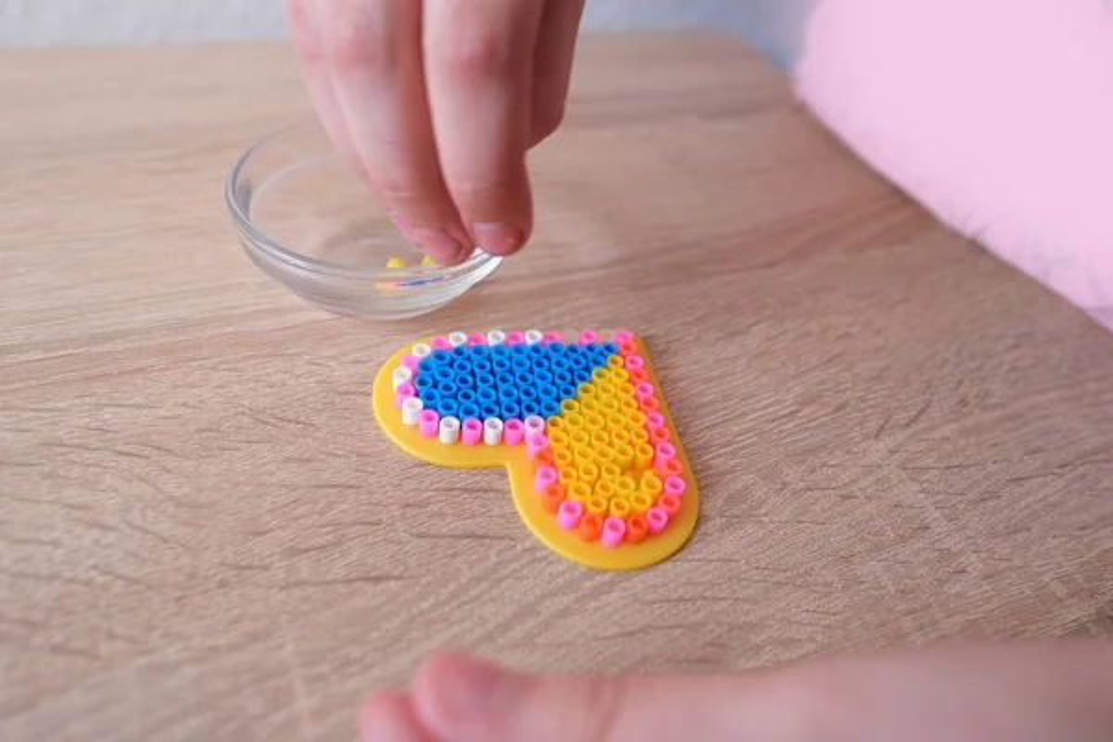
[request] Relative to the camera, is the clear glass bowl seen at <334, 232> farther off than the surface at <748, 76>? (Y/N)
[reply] N.
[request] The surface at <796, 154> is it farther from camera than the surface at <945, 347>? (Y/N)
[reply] Y.
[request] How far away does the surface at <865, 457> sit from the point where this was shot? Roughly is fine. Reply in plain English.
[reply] From the lens, the surface at <865, 457> is about 384 mm away.
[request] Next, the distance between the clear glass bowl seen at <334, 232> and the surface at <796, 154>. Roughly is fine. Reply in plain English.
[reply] A straight line from the clear glass bowl seen at <334, 232> to the surface at <796, 154> would be 168 mm long.
